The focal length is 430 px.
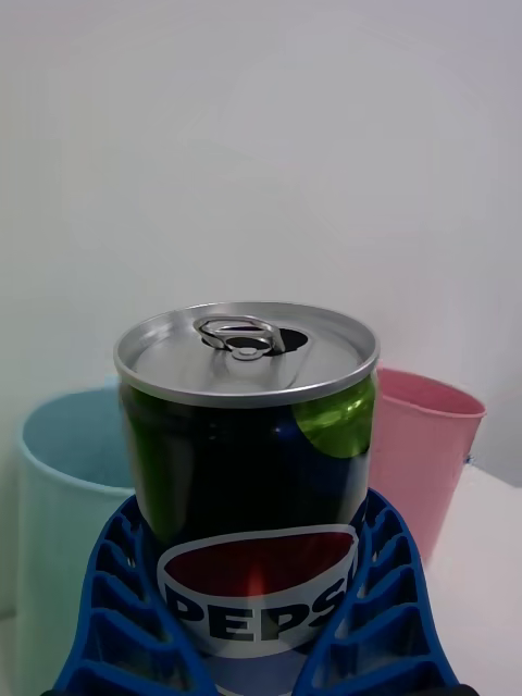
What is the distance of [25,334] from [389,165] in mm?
435

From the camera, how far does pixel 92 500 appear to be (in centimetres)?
23.5

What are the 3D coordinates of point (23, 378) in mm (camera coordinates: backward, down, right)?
(-336, 23, -187)

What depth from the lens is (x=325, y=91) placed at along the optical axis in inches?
16.82

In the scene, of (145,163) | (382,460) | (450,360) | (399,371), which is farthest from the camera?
(450,360)

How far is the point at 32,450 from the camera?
0.294m

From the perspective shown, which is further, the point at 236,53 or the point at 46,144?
the point at 236,53

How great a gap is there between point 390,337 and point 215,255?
315 mm

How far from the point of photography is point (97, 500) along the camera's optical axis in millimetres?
235

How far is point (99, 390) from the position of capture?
360mm

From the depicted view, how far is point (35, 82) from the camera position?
28.8cm

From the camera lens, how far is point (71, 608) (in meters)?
0.259

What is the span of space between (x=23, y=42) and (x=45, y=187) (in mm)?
89

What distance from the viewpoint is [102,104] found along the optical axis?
12.41 inches

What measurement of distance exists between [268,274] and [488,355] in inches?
22.18

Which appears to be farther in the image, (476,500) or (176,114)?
(476,500)

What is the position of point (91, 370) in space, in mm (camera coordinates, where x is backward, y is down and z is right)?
(-367, 17, -144)

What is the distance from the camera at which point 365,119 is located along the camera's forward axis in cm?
46.7

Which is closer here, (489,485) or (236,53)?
(236,53)

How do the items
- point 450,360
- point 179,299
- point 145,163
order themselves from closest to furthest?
point 145,163, point 179,299, point 450,360

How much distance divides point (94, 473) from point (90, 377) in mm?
83

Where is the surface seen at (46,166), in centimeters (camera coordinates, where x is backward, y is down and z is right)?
(-30.5, -13.2, -15.3)

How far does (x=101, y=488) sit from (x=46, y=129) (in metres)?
0.249
